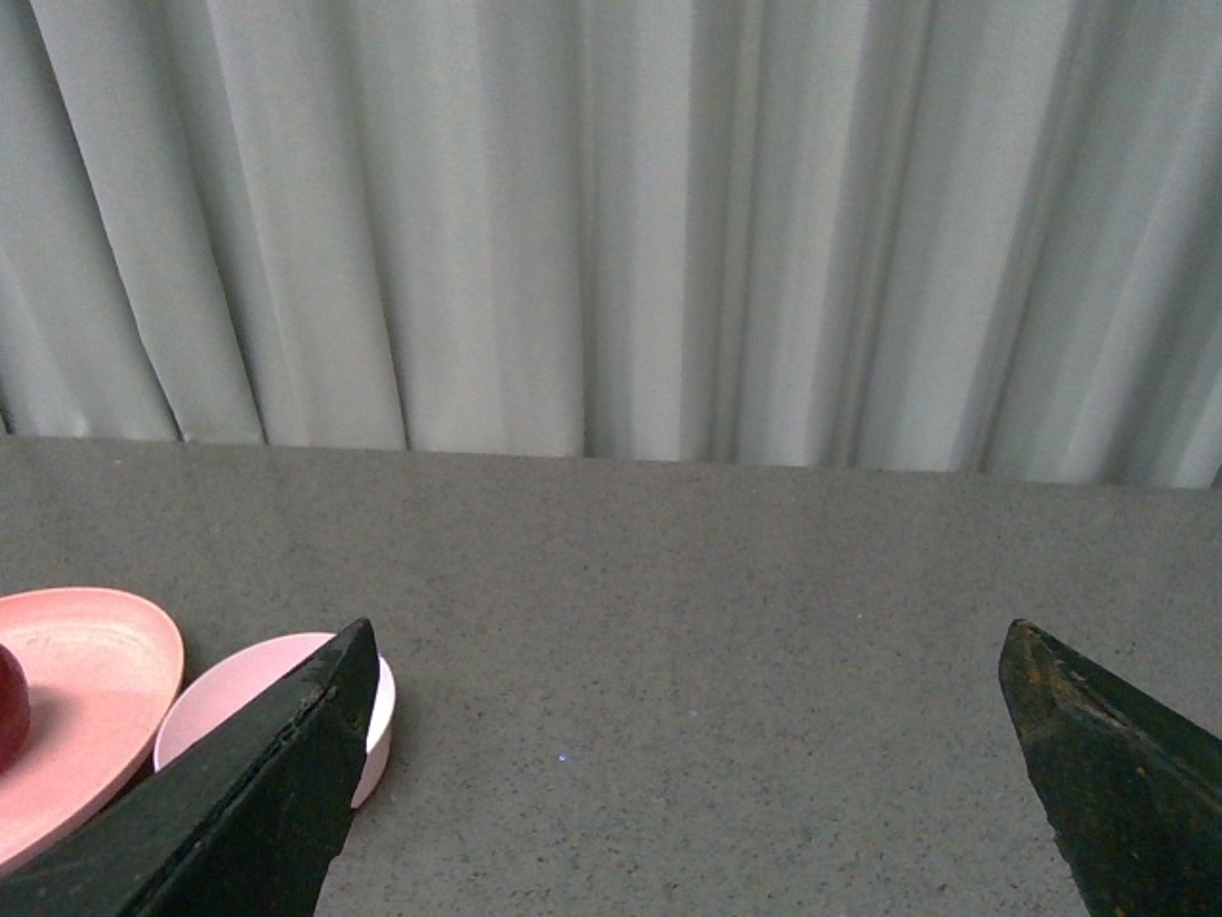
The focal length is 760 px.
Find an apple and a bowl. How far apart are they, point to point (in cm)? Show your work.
Apple: pixel (14, 692), depth ≈ 42.5 cm
Bowl: pixel (252, 669), depth ≈ 43.8 cm
Difference across the image ≈ 13.0 cm
Depth difference = 43.8 - 42.5 = 1.3 cm
Distance = √(difference across the image² + depth difference²) = √(13.0² + 1.3²) = 13.1 cm
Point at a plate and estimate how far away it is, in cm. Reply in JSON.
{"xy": [100, 650], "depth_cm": 50.1}
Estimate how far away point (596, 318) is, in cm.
69.1
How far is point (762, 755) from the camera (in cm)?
43.3
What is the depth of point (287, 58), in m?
0.56
